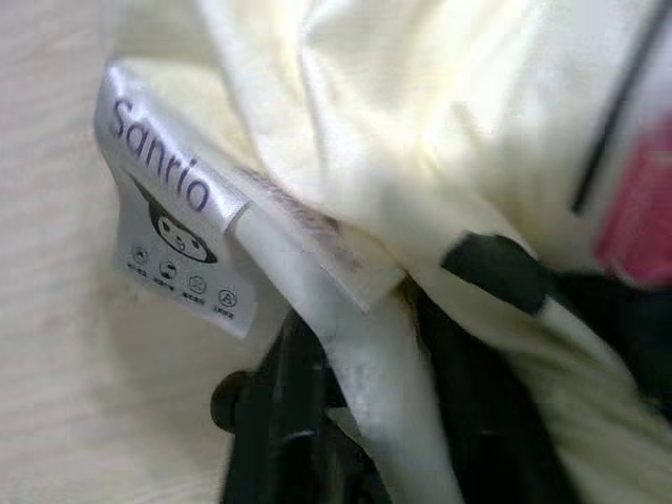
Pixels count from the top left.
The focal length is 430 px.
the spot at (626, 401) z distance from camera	6.5 centimeters.
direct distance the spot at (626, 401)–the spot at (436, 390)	2.8 centimeters.
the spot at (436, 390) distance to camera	6.9 centimeters.
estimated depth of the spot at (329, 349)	6.9 centimeters.
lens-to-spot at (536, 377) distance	7.0 centimeters.
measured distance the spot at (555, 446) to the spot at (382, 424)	2.7 centimeters.
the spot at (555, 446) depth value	6.5 centimeters.
